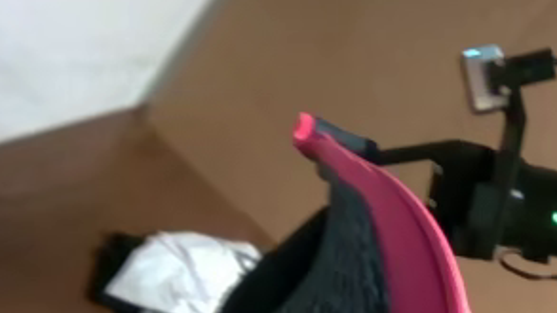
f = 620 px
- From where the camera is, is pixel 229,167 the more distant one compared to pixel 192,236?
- yes
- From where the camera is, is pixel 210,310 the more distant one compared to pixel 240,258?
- no
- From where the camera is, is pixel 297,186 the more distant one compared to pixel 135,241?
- yes
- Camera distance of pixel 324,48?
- It's about 41.2 in away.
